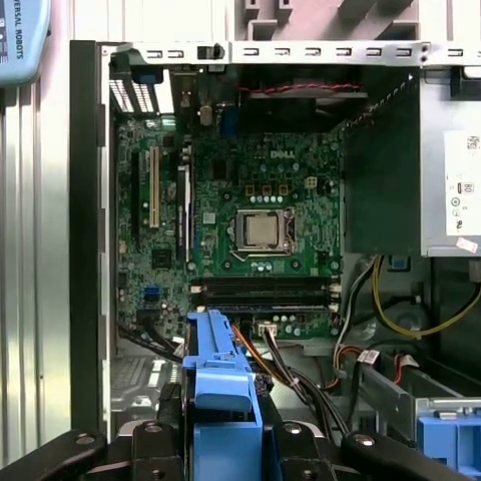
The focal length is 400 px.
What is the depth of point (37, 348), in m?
0.450
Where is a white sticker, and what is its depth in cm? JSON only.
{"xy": [473, 154], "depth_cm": 29.3}
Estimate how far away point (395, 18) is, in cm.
44.3
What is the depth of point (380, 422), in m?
0.342
